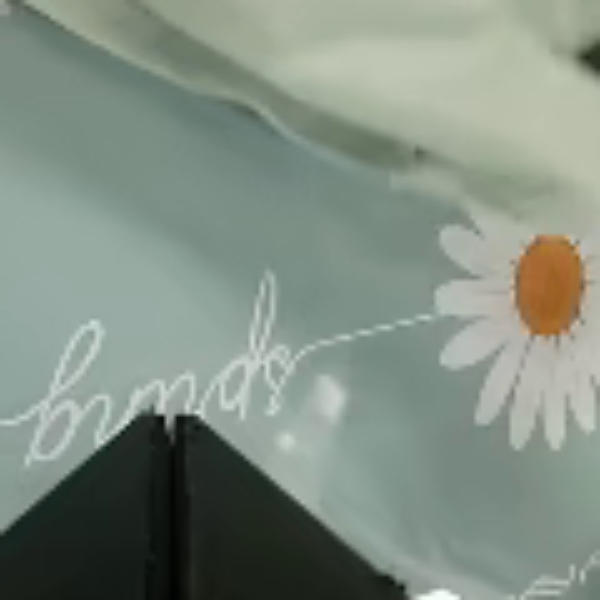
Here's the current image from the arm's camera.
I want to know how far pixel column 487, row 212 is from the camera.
about 44.1cm
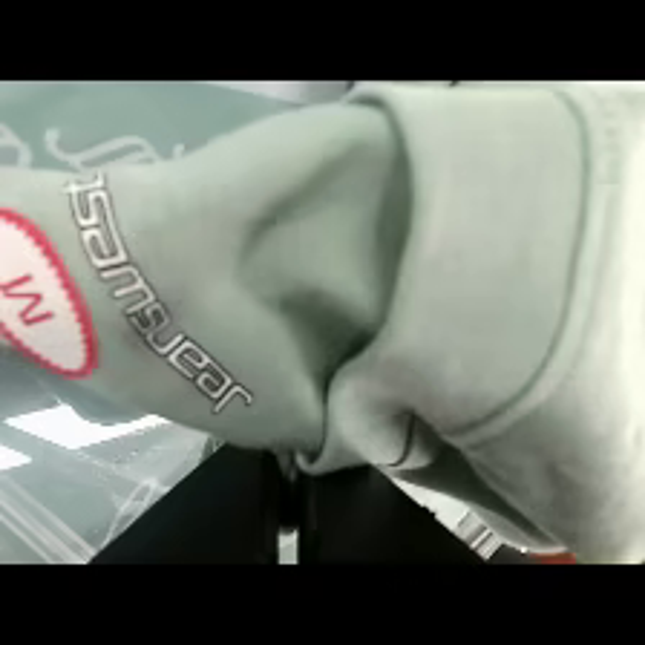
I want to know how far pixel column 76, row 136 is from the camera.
about 14.7cm
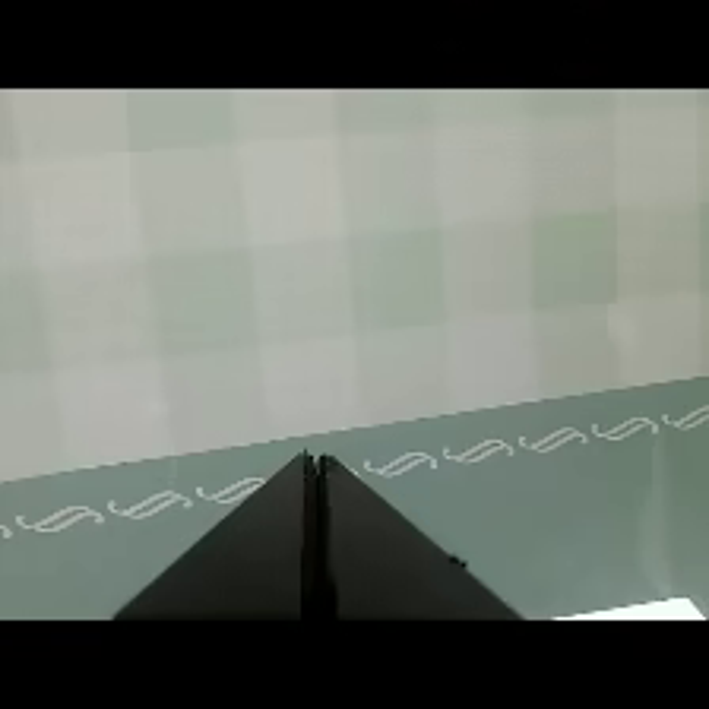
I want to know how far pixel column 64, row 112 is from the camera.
about 27.5cm
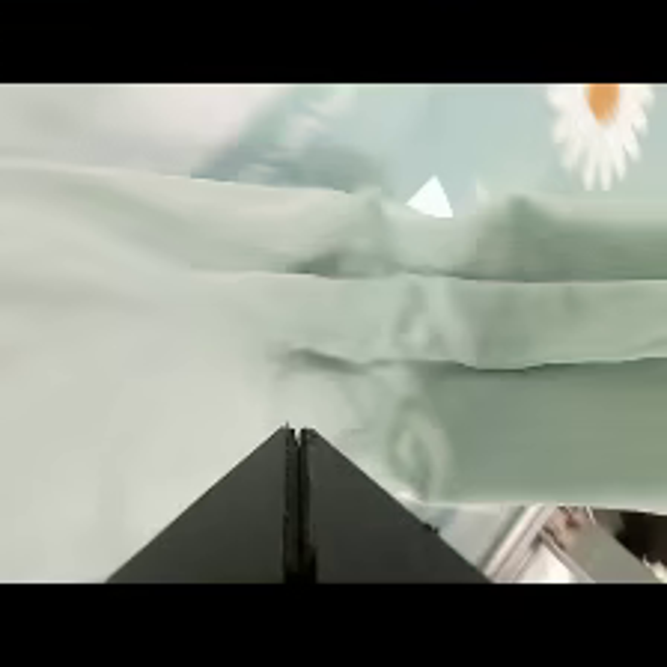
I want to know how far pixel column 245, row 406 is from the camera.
about 34.3cm
